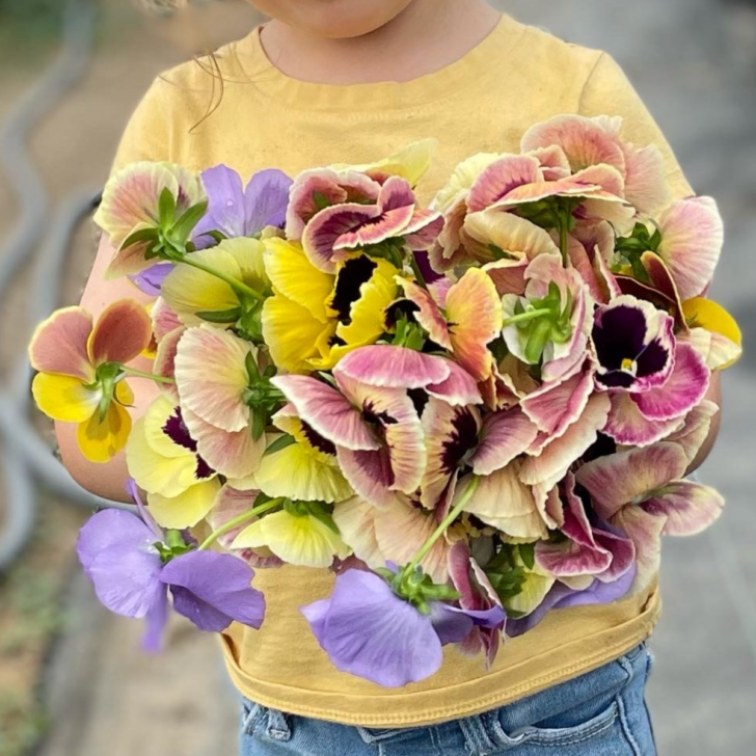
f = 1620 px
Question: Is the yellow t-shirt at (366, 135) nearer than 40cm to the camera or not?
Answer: Nope.

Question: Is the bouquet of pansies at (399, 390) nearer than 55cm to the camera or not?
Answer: Nope.

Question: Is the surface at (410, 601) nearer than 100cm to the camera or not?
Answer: Yep.

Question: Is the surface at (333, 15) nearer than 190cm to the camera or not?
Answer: Yep.

